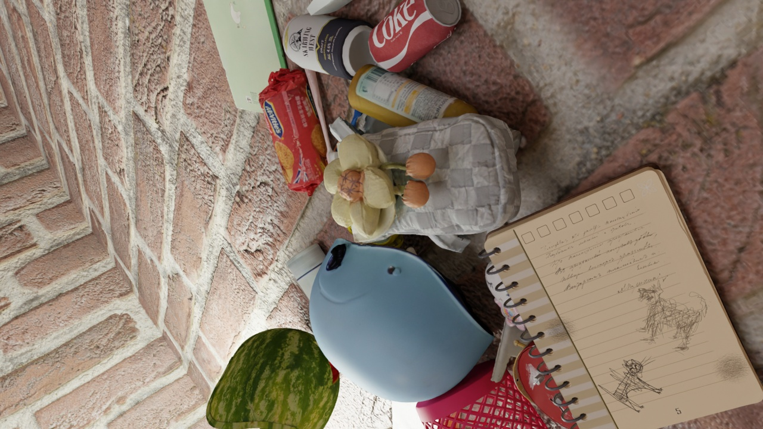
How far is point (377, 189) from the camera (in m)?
0.580
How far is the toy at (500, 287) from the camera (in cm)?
60.3
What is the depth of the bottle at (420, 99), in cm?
56.7
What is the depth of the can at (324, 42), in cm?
63.7
